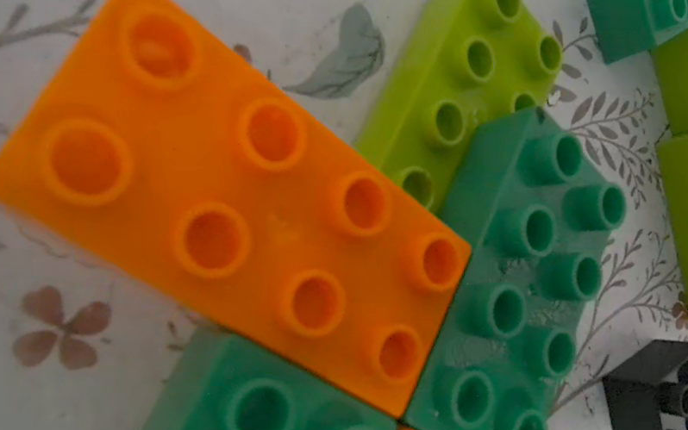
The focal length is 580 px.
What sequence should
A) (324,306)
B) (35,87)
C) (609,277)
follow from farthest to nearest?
(609,277) → (35,87) → (324,306)

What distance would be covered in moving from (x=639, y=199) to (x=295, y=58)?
114mm

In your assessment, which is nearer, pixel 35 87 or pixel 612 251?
pixel 35 87

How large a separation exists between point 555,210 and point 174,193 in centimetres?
7.5

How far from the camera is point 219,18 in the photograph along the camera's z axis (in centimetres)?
12.2

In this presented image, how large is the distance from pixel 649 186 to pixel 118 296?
0.153m

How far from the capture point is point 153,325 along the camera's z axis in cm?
10.9

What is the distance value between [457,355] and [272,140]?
4.7cm

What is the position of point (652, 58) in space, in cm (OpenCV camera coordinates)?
(10.0, -4.8, 17.9)

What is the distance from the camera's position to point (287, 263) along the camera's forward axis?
8.4 cm

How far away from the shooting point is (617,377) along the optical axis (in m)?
0.154

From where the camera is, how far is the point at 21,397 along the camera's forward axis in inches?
3.97

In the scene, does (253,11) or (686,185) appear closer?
(253,11)

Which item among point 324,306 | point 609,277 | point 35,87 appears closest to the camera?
point 324,306

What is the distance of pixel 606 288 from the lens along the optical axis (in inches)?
6.34

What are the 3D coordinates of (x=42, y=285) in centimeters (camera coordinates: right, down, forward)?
(-4.7, 1.2, 10.4)

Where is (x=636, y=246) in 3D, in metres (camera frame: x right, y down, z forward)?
(0.092, 0.009, 0.169)

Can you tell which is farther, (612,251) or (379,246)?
(612,251)

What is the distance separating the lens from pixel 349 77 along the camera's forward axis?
13.2 cm

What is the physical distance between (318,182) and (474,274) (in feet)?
0.117

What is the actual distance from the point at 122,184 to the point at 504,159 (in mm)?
71

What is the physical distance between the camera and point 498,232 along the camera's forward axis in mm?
109

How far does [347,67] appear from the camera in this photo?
132 millimetres
